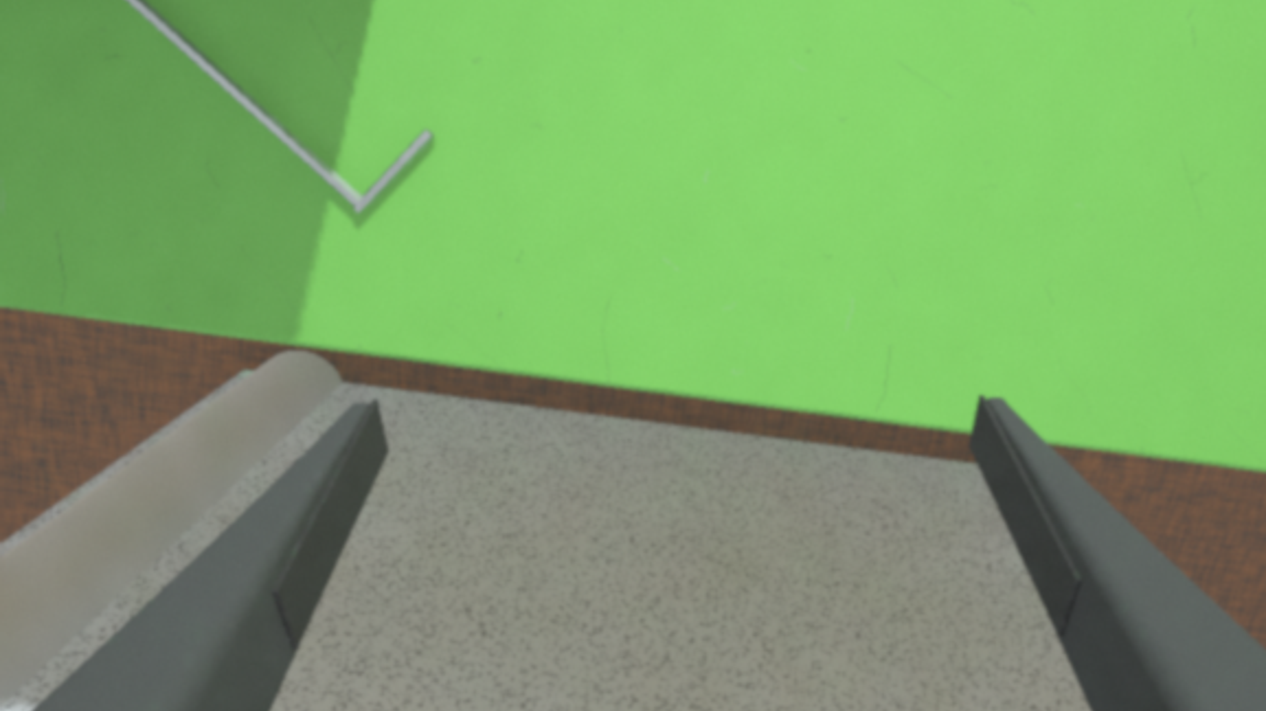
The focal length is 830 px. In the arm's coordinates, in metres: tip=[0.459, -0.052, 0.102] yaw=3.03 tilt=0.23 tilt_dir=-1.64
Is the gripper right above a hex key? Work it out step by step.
Hex key: at (268, 117)
Going straight down, the gripper lands at: (684, 237)
Gap right in the image ~ -0.108 m
Gap up in the image ~ 0.032 m
Image right, in the arm's axes = (cos(yaw), sin(yaw)) = (cos(3.03), sin(3.03)) = (-0.994, 0.111)
Image up, in the arm's axes = (-sin(yaw), cos(yaw)) = (-0.111, -0.994)
Move = gap right * image right + gap up * image up = -0.108 * (-0.994, 0.111) + 0.032 * (-0.111, -0.994) = (0.104, -0.044) m
New position = tip + move = (0.459, -0.052) + (0.104, -0.044) = (0.563, -0.096) m
Length of the move = sqrt(0.104**2 + (-0.044)**2) = 0.113 m
Lined up (within 0.02 m)? 0.113 >= 0.02, so no
